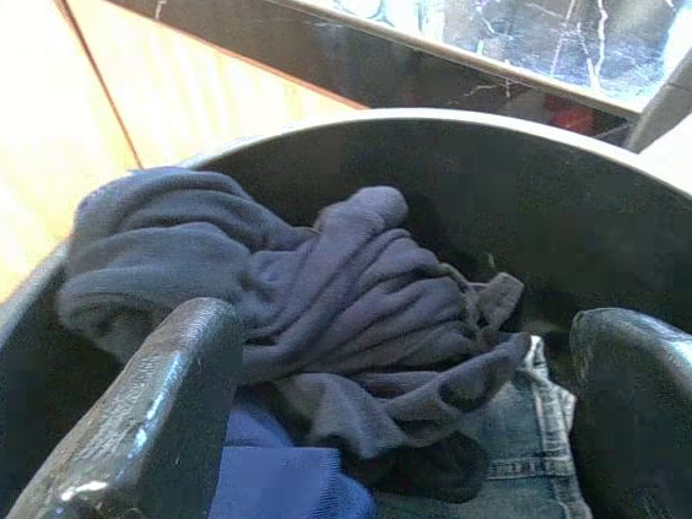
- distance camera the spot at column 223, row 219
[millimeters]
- 198 mm
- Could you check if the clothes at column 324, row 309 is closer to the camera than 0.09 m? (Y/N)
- N
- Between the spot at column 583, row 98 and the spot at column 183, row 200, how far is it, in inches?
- 12.1 in
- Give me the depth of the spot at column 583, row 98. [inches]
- 14.2 in
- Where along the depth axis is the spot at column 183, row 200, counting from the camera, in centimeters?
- 18.5 cm
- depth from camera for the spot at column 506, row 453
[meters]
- 0.256 m
